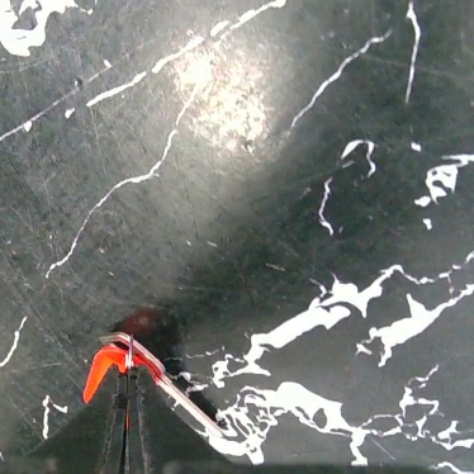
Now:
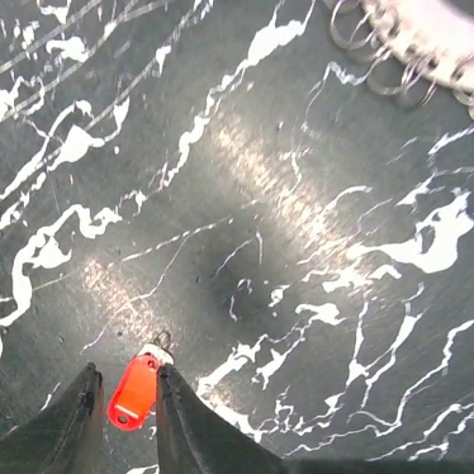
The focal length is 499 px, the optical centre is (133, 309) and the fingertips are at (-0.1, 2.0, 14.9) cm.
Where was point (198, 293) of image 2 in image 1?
[249, 172]
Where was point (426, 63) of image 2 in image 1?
out of view
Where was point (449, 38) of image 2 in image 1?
out of view
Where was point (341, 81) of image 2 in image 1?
out of view
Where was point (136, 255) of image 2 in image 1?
[114, 90]
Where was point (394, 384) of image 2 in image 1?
out of view
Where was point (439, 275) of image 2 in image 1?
out of view
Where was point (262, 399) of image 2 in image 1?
[376, 383]
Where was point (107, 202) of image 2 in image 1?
out of view
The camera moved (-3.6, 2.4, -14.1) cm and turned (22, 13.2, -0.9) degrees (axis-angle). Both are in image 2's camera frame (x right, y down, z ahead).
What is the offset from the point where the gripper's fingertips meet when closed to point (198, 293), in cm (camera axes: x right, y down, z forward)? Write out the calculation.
In image 1: (249, 172)
Lens distortion: small
Without the rotation = (249, 172) rotated by (-22, -13.2, 0.9) degrees = (130, 370)
Disparity in y = 370 - 293 = 77 px
Pixels from centre = 370 - 309 = 61 px
Depth = (focal length * move down - pixels from centre * move ahead) / disparity = (499 * 2.4 - 61 * (-14.1)) / 77 = (1197.6 - (-860.1)) / 77 = 2057.7 / 77 = 26.7 cm
Right of the camera = (x - centre x) * depth / focal length = (198 - 133) * 26.7 / 499 = 3.5 cm
Down from the camera = (y - centre y) * depth / focal length = (293 - 309) * 26.7 / 499 = -0.9 cm
From the fingertips = (right, down, depth) - fingertips = (3.5, -0.9, 26.7) - (-0.1, 2.0, 14.9) = (3.6, -2.9, 11.8) cm
Between the fingers? no
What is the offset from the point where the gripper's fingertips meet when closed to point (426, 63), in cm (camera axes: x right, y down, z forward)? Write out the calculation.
In image 1: out of view, so can't triangulate
Estimated depth: about 22.2 cm
Right of the camera: about 13.2 cm
Down from the camera: about -11.1 cm
From the fingertips = (right, down, depth) - fingertips = (13.2, -11.1, 22.2) - (-0.1, 2.0, 14.9) = (13.3, -13.1, 7.3) cm
Between the fingers? no
